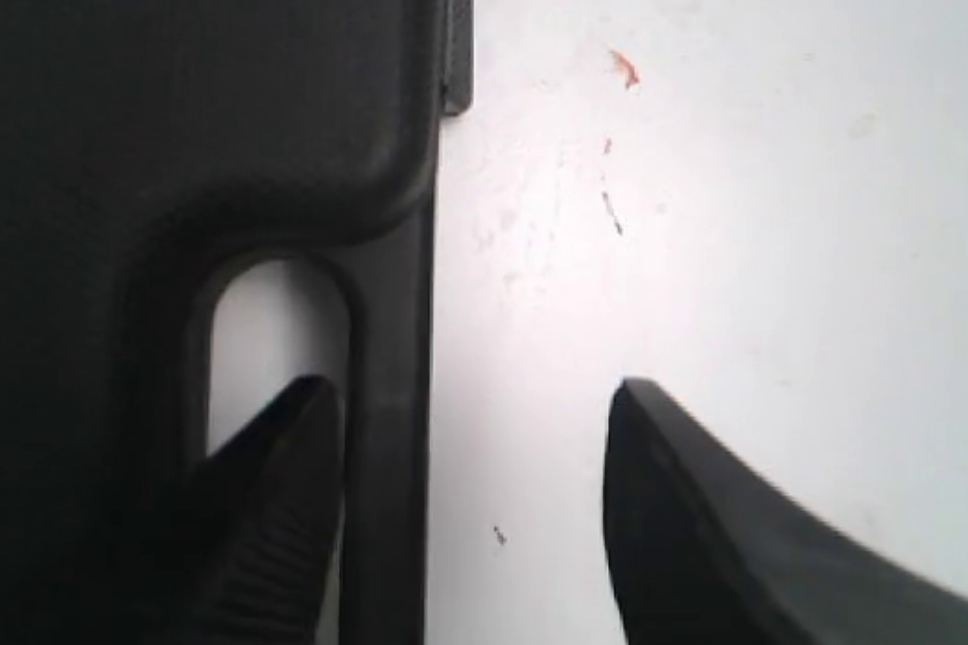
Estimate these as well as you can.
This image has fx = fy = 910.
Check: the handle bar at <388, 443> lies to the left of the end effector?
yes
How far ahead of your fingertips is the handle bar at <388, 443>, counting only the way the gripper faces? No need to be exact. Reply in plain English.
The along-axis distance from the fingertips to the handle bar at <388, 443> works out to 24 mm.
